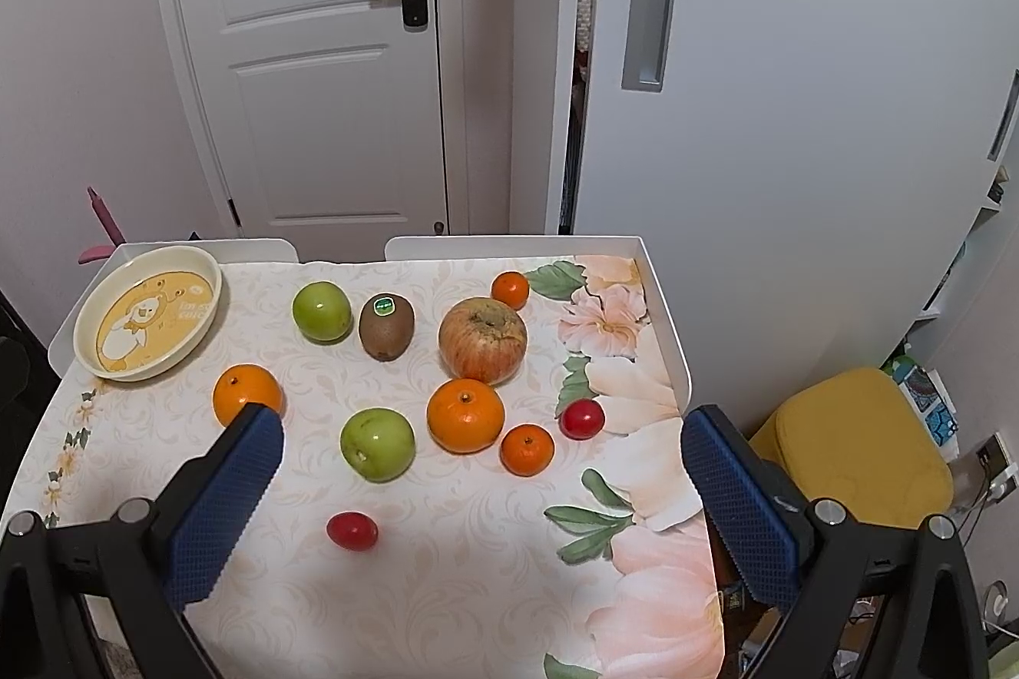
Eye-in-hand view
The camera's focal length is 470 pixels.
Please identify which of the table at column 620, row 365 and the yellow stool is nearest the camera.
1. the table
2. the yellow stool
1. the table
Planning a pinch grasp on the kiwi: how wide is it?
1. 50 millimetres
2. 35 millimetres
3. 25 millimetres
1. 50 millimetres
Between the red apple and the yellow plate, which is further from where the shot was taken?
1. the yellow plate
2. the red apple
1. the yellow plate
